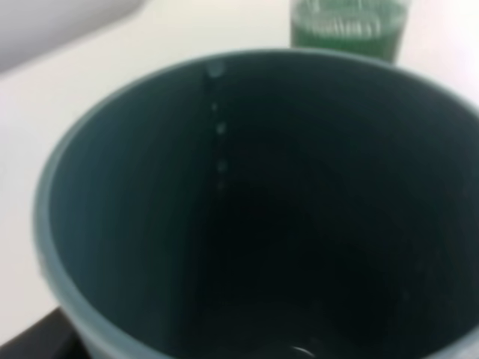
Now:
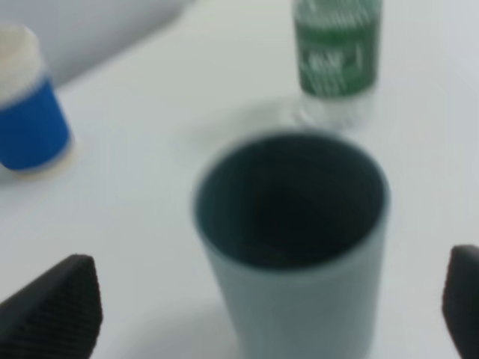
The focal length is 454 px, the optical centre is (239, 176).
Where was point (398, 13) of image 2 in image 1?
out of view
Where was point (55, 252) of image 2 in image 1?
out of view
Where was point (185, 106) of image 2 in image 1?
[129, 82]
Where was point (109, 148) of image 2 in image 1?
[20, 133]
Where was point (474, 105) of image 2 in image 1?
out of view
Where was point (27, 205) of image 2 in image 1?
out of view
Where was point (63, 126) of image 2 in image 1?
out of view
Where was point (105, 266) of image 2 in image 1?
out of view
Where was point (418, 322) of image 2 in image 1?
out of view
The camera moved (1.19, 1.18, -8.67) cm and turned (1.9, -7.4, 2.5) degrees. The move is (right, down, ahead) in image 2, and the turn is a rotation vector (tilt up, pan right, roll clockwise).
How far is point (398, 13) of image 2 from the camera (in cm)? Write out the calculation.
In image 1: out of view, so can't triangulate
Estimated depth ~ 49.2 cm
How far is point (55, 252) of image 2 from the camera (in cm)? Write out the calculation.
In image 1: out of view, so can't triangulate
Estimated depth ~ 28.2 cm
